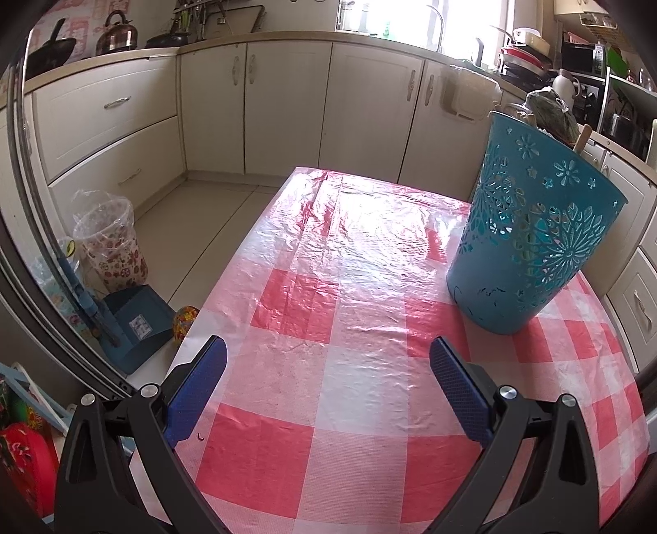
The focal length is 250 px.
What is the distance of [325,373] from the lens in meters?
0.14

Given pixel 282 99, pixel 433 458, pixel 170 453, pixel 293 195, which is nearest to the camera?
pixel 170 453

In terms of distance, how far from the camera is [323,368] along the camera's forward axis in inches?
5.79

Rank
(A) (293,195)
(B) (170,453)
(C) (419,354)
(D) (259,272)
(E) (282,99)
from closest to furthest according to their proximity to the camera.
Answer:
(B) (170,453) → (C) (419,354) → (D) (259,272) → (A) (293,195) → (E) (282,99)

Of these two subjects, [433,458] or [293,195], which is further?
[293,195]

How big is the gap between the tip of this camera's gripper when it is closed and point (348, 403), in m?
0.05

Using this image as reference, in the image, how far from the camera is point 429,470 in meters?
0.10

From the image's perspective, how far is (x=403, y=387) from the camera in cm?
14.2

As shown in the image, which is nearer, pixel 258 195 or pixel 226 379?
pixel 226 379

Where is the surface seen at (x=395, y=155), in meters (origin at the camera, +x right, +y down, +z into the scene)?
(0.300, -0.483, 1.001)

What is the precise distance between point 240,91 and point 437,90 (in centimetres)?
83.4

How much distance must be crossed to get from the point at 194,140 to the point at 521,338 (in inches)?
55.75

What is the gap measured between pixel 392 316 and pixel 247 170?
117.9 cm

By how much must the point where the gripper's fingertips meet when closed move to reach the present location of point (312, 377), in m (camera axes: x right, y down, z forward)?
(-0.008, 0.031, 0.011)

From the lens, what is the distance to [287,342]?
15.6 centimetres

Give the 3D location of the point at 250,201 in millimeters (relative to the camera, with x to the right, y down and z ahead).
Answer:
(-351, -304, 1106)

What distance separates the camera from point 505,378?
14.7cm

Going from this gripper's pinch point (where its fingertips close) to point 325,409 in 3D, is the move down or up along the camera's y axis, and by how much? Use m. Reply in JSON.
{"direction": "down", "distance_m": 0.046}

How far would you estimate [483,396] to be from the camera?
0.211 ft

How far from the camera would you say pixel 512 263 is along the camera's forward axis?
0.14m

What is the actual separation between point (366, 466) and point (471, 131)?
1.18 m

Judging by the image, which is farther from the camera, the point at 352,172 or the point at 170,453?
the point at 352,172

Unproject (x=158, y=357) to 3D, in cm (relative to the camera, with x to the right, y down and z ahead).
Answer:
(-44.0, 23.6, 52.3)

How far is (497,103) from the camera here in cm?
71.6

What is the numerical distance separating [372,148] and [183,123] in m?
0.94

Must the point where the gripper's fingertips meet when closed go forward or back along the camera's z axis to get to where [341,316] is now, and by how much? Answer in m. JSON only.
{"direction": "forward", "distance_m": 0.048}

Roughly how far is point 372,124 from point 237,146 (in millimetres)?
634
